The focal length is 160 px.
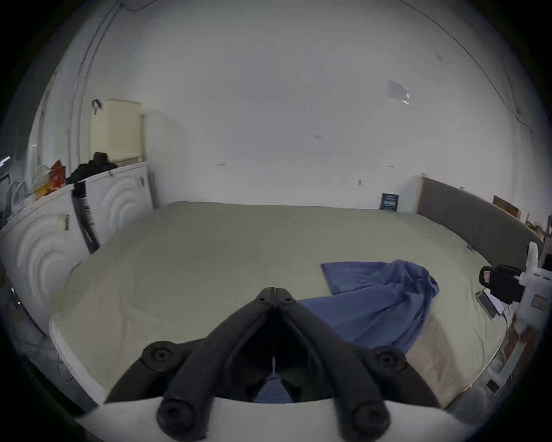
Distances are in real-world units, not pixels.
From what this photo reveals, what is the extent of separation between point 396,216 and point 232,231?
104.5cm

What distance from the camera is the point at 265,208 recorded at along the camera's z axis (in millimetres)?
1005

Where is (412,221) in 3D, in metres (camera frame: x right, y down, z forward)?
(0.928, -0.004, 0.865)

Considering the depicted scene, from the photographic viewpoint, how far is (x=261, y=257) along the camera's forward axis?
0.528 metres

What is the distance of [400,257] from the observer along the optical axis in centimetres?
51.5

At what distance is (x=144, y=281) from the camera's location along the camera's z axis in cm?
36.9

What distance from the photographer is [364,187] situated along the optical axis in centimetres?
106.9

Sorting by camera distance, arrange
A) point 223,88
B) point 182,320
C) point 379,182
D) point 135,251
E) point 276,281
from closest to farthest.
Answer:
point 182,320, point 276,281, point 135,251, point 223,88, point 379,182

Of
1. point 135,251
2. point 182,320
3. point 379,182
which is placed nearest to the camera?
point 182,320

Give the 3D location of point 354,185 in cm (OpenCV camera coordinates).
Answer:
(56.1, -26.1, 106.7)

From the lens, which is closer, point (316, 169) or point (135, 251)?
point (135, 251)

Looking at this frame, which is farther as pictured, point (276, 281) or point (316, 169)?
point (316, 169)

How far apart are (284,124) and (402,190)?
41.55 inches

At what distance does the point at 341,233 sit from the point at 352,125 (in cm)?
76.1

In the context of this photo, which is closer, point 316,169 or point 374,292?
point 374,292

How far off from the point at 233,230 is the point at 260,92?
0.885 m

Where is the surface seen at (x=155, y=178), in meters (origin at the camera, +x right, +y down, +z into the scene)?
(-0.983, -0.354, 1.062)

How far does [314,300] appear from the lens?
0.336 m

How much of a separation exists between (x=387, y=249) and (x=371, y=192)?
666mm

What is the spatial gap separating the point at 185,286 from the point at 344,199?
43.03 inches

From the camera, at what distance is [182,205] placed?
1019mm

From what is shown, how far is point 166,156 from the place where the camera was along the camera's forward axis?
99.7cm

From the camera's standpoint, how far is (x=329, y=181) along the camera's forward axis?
3.489 feet
